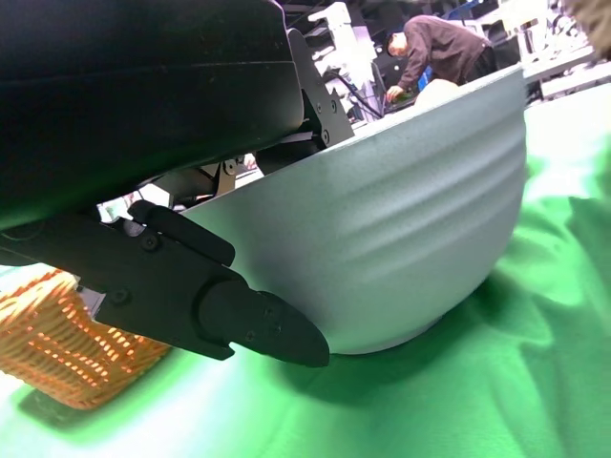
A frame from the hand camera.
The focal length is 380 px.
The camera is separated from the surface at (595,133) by 0.371 metres.
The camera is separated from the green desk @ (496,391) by 0.133 metres.
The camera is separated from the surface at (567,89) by 1.670 metres.
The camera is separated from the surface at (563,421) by 0.116 metres.
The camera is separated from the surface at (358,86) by 2.650 metres.
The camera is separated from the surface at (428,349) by 0.169 metres.
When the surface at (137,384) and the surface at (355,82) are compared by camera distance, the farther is the surface at (355,82).
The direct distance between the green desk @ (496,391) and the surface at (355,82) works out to 2.733 metres.
